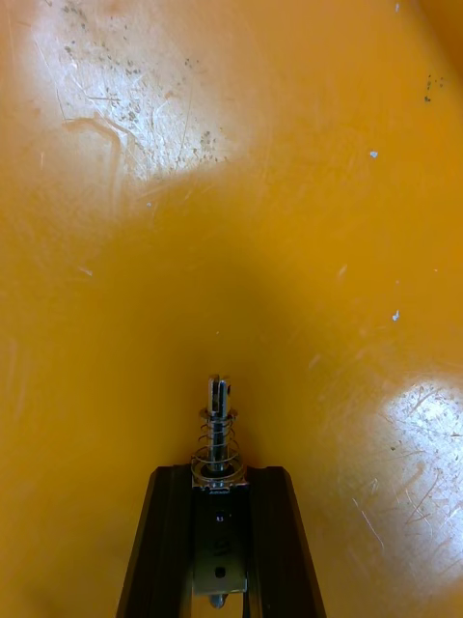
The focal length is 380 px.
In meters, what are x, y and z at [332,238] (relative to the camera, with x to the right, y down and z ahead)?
(0.028, -0.016, 0.096)

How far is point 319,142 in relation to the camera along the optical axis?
0.301 feet

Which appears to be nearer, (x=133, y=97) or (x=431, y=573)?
(x=133, y=97)

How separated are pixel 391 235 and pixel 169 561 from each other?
8.9cm

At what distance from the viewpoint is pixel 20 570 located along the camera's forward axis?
0.102m

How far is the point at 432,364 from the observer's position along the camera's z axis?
0.103 meters

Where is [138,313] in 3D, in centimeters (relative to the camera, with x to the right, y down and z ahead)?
(-2.1, 0.3, 9.4)

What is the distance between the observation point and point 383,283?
3.88 inches

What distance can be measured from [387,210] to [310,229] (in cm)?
2.1

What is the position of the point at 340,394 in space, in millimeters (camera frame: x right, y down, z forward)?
(32, 26, 102)

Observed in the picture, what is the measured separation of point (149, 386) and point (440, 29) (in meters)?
0.111

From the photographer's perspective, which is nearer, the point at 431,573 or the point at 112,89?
the point at 112,89

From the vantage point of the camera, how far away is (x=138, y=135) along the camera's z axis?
88 millimetres

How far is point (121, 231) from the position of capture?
0.091 meters

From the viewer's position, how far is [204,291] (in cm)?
9.5

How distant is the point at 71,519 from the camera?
101mm

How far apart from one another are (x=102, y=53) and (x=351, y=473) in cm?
12.4

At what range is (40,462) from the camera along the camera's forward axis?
0.098 m

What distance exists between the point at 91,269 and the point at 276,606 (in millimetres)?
77

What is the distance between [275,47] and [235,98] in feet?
0.049
